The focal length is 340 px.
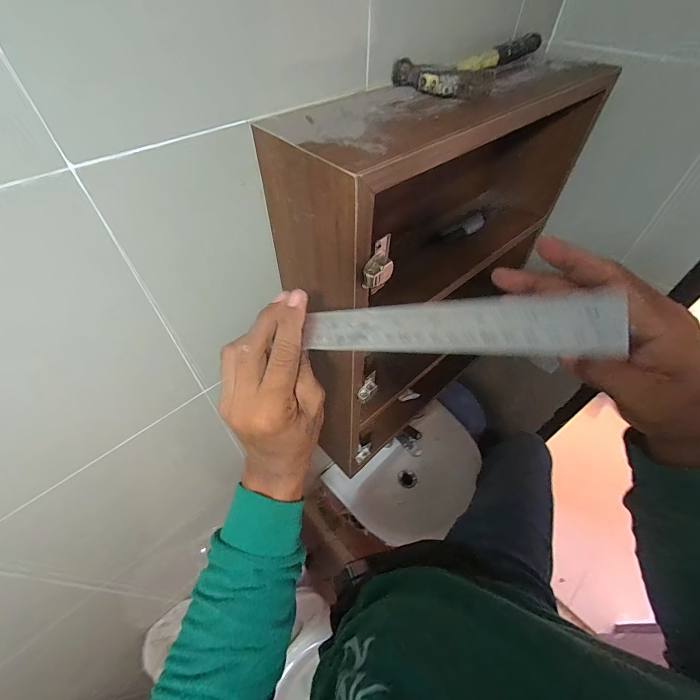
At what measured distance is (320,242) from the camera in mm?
327

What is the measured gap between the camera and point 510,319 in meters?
0.180

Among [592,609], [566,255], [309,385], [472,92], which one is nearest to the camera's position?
[566,255]

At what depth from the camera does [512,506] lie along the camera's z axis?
1.854 ft

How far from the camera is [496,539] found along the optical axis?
0.534m

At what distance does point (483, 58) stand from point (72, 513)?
810 millimetres

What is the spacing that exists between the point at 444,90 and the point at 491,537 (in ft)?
2.000

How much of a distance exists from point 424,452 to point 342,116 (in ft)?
3.382

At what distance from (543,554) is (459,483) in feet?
2.114

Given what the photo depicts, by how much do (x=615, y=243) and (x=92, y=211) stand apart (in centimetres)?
88.1

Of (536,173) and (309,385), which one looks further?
(536,173)

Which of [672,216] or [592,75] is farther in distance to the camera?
[672,216]

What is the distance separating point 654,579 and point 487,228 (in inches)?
19.74

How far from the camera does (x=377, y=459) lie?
1.077m

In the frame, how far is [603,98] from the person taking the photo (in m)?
0.456

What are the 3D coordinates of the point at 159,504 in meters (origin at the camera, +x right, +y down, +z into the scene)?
(-0.355, 0.288, 0.632)

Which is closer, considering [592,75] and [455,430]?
[592,75]

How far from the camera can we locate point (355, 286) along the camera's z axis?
0.324 m

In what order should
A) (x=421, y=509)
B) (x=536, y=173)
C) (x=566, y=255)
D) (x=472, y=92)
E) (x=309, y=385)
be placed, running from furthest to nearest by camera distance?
(x=421, y=509) > (x=536, y=173) > (x=472, y=92) > (x=309, y=385) > (x=566, y=255)

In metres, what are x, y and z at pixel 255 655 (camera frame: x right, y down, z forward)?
(-0.073, 0.234, 0.261)

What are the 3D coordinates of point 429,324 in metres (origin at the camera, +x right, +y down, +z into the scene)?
(0.047, -0.015, 0.202)

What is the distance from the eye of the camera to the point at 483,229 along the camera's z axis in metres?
0.586

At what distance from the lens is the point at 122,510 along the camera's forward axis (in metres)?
0.571
